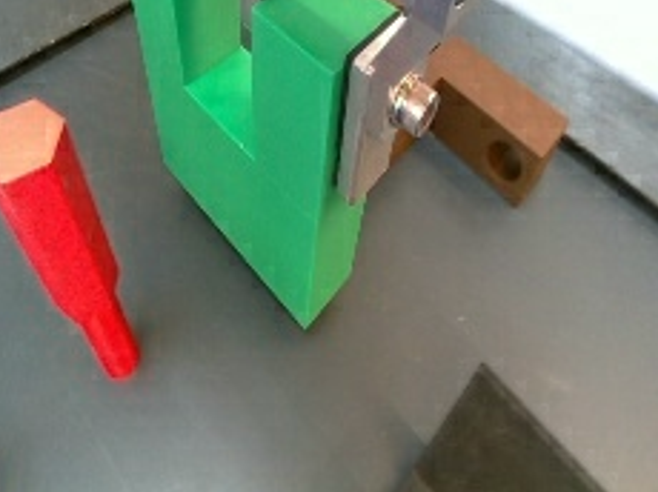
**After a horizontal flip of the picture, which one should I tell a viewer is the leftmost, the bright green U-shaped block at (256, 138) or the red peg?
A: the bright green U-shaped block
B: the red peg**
A

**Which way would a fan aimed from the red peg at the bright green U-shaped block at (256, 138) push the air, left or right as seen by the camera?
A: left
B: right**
B

